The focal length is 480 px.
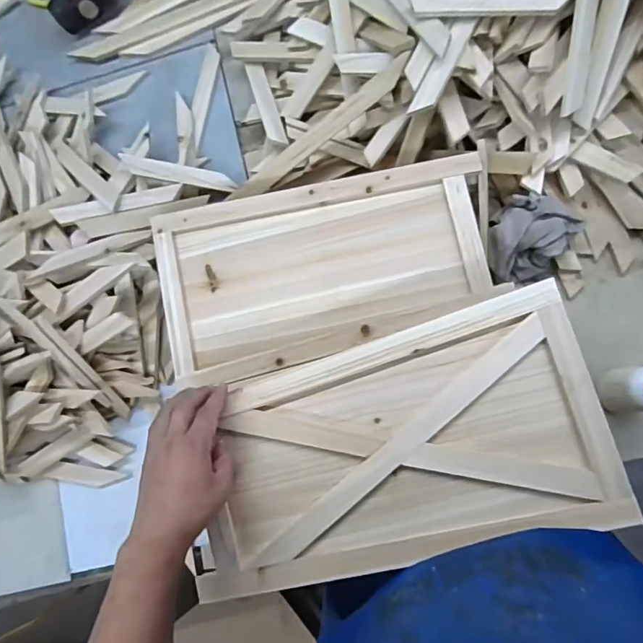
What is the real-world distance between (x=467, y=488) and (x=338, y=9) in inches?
25.91

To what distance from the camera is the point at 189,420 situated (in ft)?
1.597

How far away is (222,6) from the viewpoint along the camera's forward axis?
33.07 inches

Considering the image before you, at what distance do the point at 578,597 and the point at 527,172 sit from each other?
0.515 metres

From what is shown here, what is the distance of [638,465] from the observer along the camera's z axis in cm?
122.7

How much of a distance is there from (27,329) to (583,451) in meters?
0.708

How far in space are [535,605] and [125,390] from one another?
0.602 metres

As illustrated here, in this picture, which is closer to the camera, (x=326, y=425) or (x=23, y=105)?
(x=326, y=425)

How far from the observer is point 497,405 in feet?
1.643

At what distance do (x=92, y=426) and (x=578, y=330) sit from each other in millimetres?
719

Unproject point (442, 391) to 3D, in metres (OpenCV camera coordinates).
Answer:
(0.128, 0.076, 0.512)

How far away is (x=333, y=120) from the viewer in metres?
0.714

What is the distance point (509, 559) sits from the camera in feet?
1.290

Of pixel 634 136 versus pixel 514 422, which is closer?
pixel 514 422

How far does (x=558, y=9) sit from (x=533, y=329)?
402 millimetres

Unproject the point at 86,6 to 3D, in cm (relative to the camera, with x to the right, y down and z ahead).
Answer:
(-38.4, -50.9, 83.0)

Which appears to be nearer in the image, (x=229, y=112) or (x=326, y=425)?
(x=326, y=425)

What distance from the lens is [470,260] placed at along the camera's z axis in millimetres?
626

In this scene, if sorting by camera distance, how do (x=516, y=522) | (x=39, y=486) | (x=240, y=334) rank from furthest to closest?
(x=39, y=486)
(x=240, y=334)
(x=516, y=522)

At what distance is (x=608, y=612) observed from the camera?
0.333m

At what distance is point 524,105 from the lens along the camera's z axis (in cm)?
64.0

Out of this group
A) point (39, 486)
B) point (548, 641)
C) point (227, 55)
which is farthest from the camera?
point (227, 55)

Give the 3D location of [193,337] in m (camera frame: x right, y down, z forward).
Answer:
(-0.174, 0.024, 0.659)
